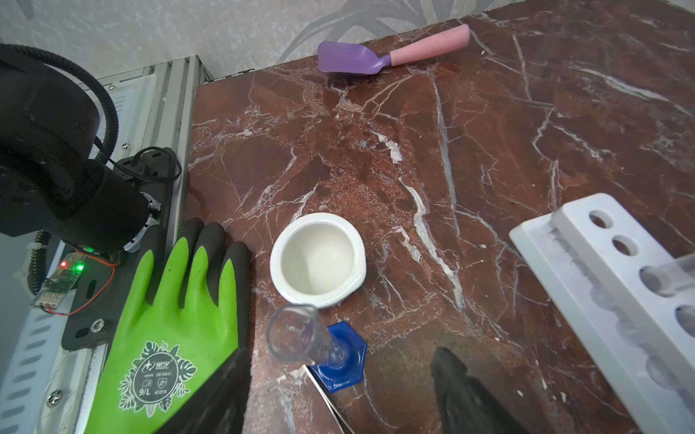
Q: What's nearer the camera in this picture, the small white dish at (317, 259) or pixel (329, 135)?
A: The small white dish at (317, 259)
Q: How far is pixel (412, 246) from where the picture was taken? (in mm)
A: About 216 mm
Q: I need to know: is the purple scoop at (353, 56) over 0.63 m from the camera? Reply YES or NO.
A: NO
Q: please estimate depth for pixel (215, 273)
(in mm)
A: About 205 mm
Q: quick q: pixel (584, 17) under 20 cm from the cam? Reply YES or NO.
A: NO
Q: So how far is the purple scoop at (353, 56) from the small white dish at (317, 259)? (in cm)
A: About 27.6 cm
